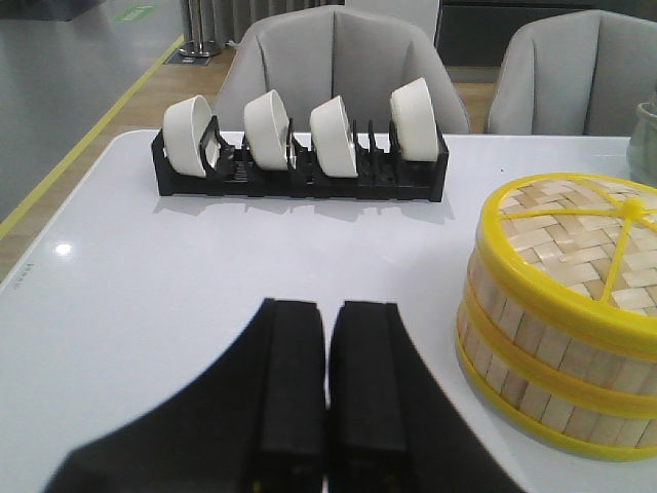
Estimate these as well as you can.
Quick one: depth of point (161, 359)?
About 47.4 centimeters.
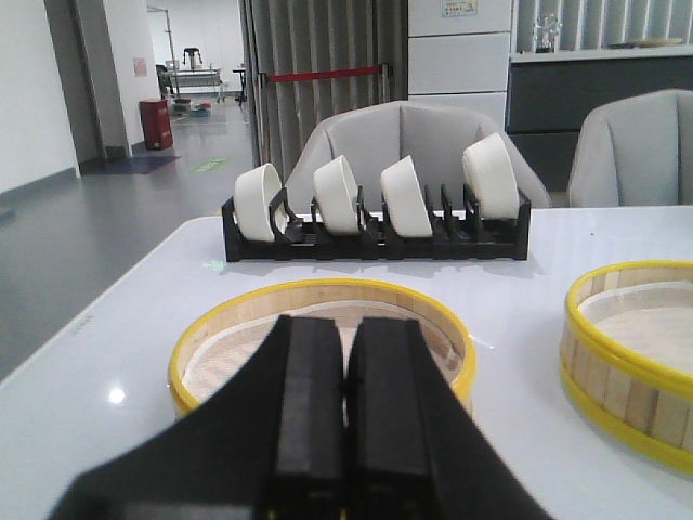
Quick one: depth of point (88, 425)?
About 41.4 centimeters.
